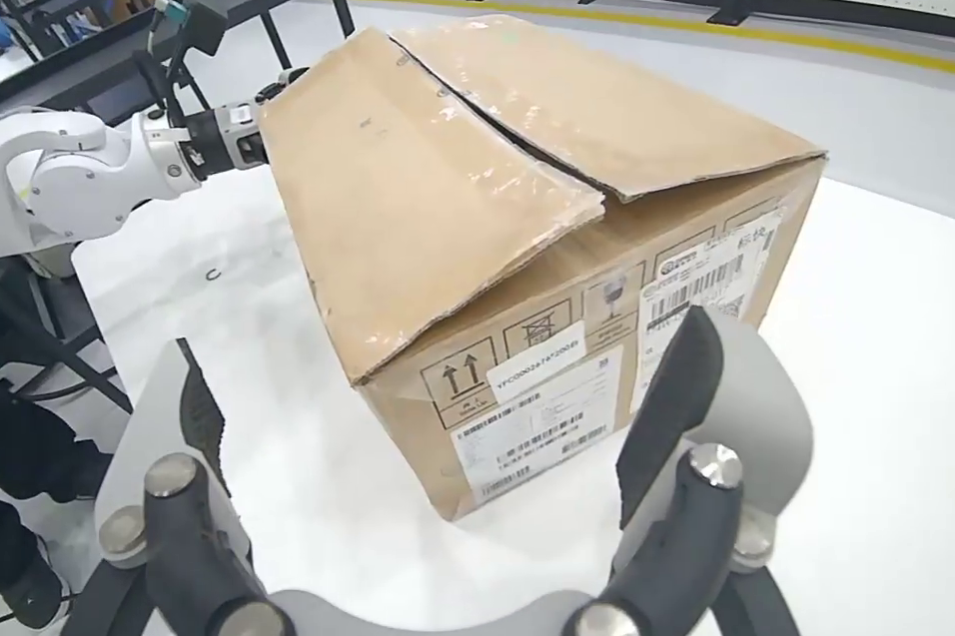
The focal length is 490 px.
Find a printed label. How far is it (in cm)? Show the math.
Position in the image: (534, 431)
Opposite edges: (463, 469), (618, 386)
Span in pixels = √((618 - 463)² + (469 - 386)²) = 176 px
Actual span ≈ 9.9 cm
Distance from the camera = focal length · actual span / span in pixels = 490 · 9.9 / 176 = 27.6 cm
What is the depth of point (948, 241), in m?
0.360
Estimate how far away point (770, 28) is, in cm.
190.4
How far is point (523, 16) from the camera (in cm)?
253.6
